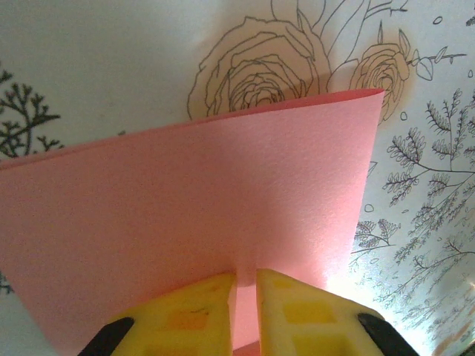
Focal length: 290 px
Give me the fingertip distance to the pink sheet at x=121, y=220. Reply in plain English.
Straight-line range from the fingertips to the pink sheet: 48 mm.
